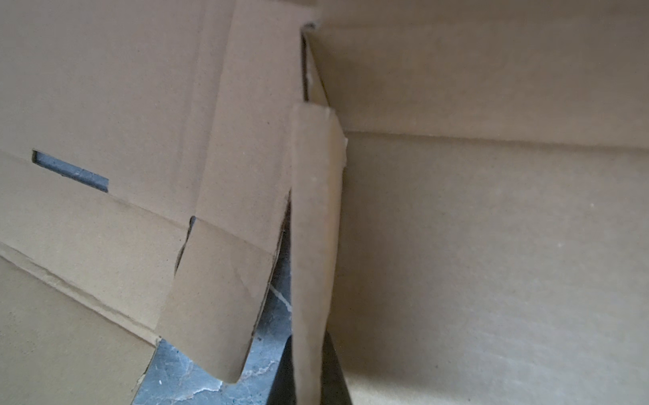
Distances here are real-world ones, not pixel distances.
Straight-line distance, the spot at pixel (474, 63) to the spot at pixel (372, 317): 86 mm.
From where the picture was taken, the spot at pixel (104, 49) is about 118 mm away.
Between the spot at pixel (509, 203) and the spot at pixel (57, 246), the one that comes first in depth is the spot at pixel (509, 203).
